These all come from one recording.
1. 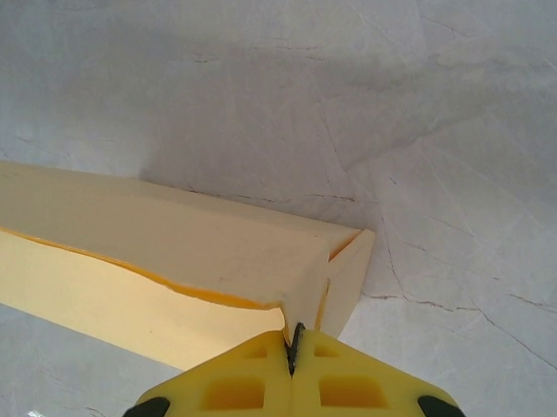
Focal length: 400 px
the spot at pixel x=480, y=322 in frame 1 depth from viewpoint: 19.1 centimeters
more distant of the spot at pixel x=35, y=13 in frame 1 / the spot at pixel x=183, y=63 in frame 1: the spot at pixel x=35, y=13 in frame 1
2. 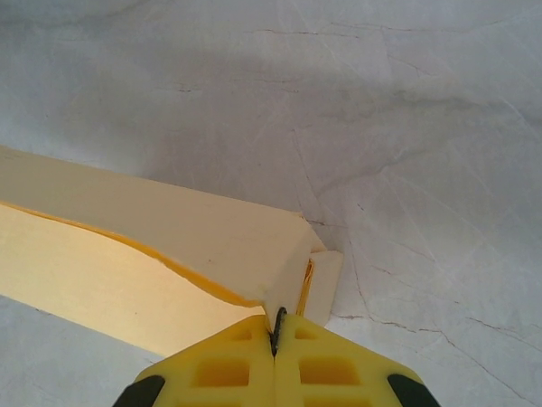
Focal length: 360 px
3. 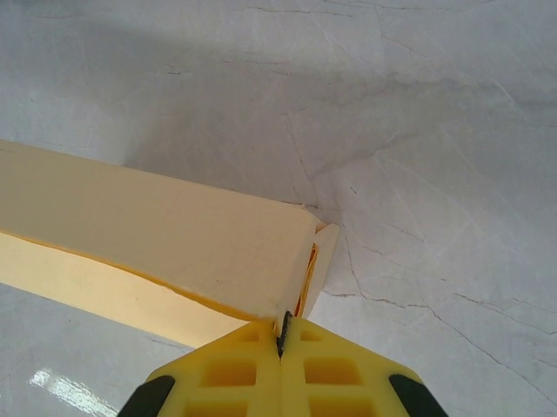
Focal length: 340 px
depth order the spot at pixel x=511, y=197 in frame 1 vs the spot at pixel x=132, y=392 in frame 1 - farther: the spot at pixel x=132, y=392 in frame 1
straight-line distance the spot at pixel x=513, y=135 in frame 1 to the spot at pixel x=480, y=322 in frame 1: 9.3 centimeters
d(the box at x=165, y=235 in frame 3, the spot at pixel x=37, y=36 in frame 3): 23.7 centimeters
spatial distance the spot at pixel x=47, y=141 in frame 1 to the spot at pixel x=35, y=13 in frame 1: 9.6 centimeters
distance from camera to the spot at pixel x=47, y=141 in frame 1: 28.1 centimeters
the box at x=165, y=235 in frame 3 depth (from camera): 11.0 centimeters
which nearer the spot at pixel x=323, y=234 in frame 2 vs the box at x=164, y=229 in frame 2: the box at x=164, y=229 in frame 2
